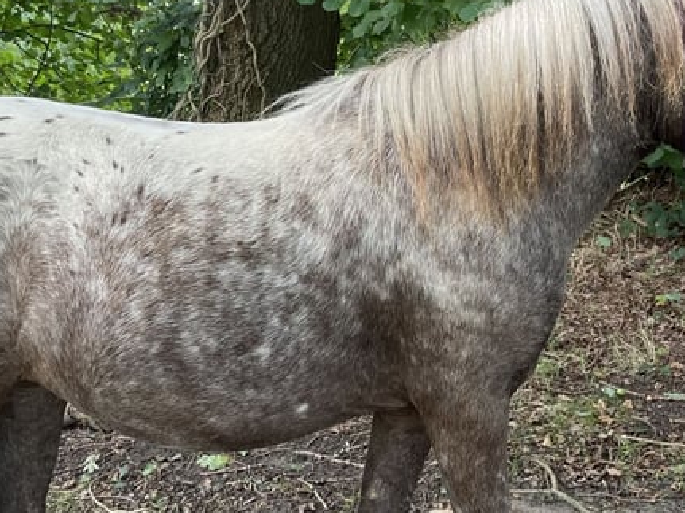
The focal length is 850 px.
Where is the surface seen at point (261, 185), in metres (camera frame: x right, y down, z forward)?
(-0.20, -0.18, 2.11)

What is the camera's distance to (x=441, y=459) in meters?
2.11

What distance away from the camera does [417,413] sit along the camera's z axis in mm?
2295

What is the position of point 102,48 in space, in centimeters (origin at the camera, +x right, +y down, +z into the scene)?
(-176, -153, 630)

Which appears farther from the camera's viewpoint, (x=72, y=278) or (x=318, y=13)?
(x=318, y=13)

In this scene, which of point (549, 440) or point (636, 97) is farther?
point (549, 440)

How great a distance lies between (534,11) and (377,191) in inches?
23.0

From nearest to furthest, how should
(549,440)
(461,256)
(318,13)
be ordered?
(461,256)
(549,440)
(318,13)

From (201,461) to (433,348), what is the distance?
2.28 metres

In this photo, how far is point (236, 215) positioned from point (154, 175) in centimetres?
24

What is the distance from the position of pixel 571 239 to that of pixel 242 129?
910mm

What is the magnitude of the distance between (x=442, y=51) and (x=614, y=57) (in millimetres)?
434

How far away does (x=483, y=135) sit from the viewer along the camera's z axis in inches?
79.5

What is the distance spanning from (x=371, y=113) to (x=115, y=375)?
0.91 meters

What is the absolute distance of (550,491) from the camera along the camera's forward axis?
3.67 meters

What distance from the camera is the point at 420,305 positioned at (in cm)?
204

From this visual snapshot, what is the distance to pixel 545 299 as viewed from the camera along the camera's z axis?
6.74 ft

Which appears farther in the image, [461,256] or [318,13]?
[318,13]

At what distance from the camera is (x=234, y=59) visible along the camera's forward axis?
4749 mm

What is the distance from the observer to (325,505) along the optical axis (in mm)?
3664

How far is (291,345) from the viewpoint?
2.08 meters

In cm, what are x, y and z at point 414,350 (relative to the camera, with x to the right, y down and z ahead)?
(18, 23, 207)

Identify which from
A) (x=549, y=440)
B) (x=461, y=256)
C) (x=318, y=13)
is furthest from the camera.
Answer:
(x=318, y=13)
